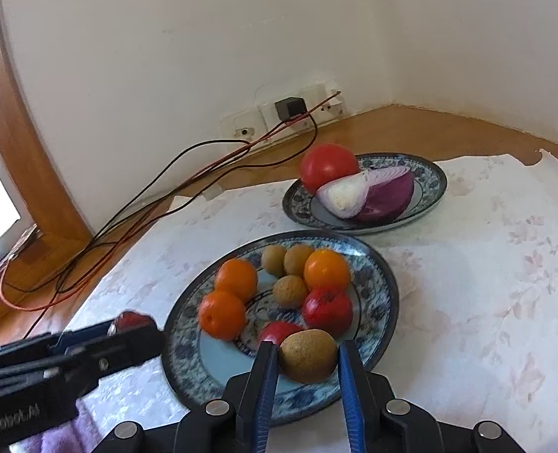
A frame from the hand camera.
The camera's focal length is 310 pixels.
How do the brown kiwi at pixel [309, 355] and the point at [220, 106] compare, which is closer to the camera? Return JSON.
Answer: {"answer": "brown kiwi at pixel [309, 355]"}
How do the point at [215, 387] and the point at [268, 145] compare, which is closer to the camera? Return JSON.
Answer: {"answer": "point at [215, 387]"}
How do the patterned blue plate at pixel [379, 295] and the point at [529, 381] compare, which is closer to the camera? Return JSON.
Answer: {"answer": "point at [529, 381]"}
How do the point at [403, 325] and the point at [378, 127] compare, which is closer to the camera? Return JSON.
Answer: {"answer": "point at [403, 325]"}
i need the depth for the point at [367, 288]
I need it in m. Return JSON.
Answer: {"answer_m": 0.20}
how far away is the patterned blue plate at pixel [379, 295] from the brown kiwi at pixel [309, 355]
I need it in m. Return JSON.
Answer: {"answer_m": 0.10}
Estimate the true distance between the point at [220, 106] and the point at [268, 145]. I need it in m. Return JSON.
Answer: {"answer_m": 0.13}
